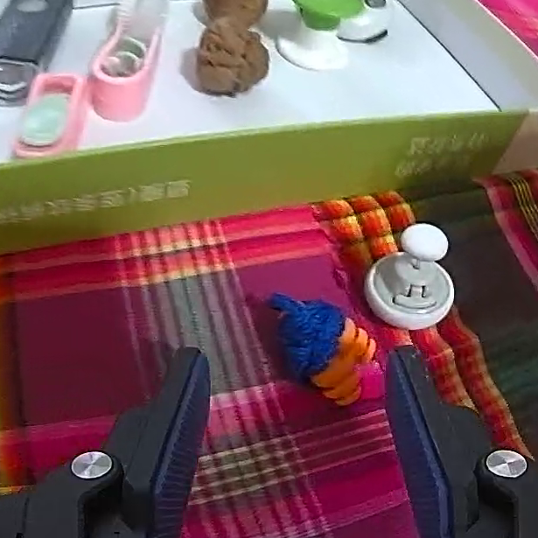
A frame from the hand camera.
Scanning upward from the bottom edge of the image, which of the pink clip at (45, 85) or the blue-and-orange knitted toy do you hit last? The pink clip.
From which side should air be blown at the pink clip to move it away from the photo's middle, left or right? Right.
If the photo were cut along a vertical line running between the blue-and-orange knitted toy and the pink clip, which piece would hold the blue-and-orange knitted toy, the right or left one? Right.
